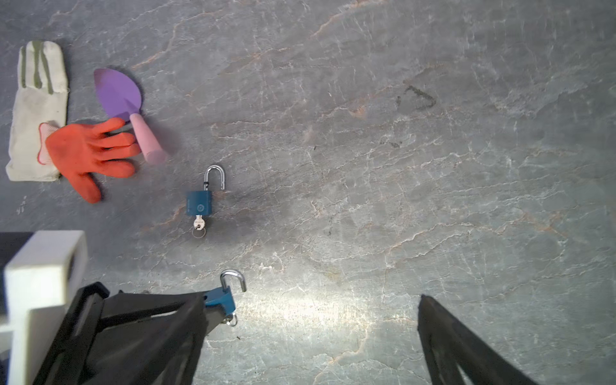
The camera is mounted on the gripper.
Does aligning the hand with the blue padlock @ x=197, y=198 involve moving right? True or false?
False
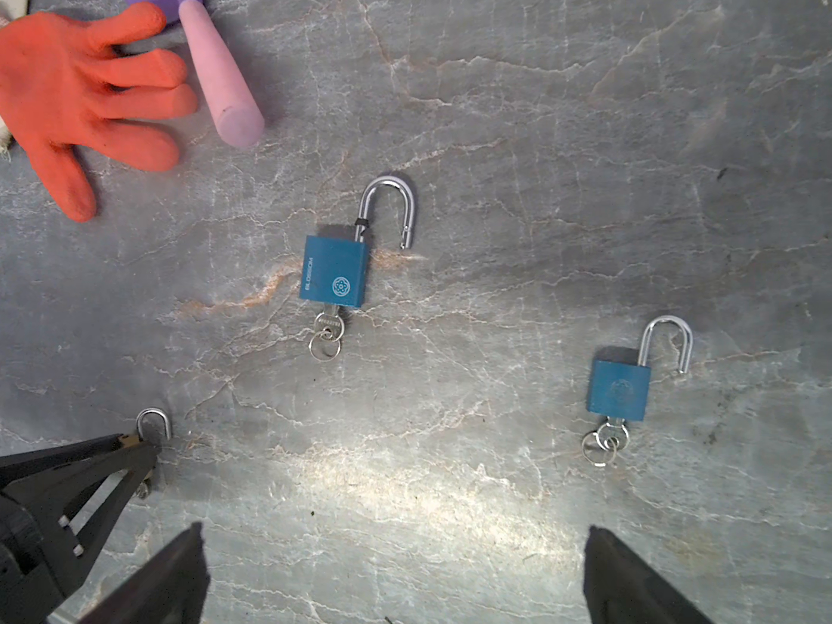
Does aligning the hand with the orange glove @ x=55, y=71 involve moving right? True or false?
False
